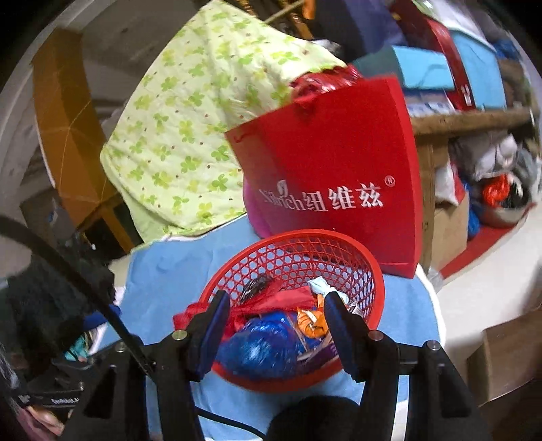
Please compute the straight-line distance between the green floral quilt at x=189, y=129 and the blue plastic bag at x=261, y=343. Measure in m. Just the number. 1.189
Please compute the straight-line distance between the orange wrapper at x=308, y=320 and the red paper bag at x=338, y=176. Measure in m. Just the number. 0.194
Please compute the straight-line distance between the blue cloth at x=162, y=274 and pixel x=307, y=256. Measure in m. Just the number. 0.657
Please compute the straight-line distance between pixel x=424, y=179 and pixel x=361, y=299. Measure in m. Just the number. 0.416
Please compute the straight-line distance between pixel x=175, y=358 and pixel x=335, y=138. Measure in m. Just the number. 0.266
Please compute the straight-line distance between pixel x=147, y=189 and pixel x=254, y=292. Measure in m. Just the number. 1.092
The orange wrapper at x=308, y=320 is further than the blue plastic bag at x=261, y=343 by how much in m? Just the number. 0.081
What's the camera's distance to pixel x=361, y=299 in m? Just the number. 0.261
